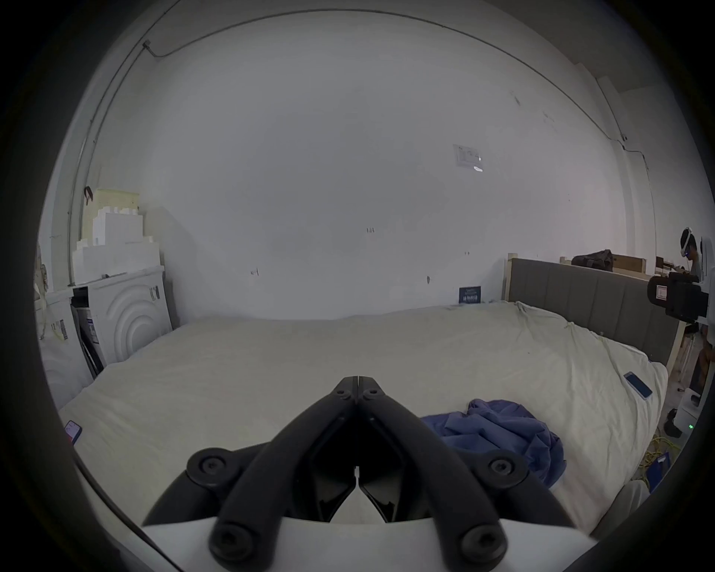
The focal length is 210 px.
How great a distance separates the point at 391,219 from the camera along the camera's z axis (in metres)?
1.10

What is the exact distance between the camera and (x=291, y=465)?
0.04m

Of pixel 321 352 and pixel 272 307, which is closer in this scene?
pixel 321 352

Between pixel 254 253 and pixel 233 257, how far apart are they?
0.13 meters

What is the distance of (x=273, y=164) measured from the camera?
97.5 cm

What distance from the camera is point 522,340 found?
0.66m

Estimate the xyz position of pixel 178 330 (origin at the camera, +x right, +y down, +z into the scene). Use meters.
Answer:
(-0.908, 0.221, 0.797)

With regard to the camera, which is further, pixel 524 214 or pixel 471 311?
pixel 524 214

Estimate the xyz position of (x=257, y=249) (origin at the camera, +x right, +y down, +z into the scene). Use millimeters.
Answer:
(-547, -201, 1050)

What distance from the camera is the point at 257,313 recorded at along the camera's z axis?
1.11 metres

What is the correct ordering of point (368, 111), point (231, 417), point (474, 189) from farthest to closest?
point (474, 189) → point (368, 111) → point (231, 417)

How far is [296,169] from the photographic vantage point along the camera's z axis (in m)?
1.00

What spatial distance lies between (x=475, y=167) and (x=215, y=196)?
160.8cm

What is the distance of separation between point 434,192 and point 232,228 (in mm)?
1164

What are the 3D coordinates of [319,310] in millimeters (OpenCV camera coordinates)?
(-212, 132, 1143)

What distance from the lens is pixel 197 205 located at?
955 millimetres

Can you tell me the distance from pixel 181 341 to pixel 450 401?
40.54 inches

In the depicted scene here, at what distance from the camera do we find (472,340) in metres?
0.72

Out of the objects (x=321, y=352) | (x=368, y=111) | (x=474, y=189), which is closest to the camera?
(x=321, y=352)

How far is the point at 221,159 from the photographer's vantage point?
92.4 cm

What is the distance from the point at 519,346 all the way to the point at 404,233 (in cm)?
80.3

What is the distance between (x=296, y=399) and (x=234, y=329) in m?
0.63

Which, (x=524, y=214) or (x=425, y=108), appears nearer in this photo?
(x=425, y=108)
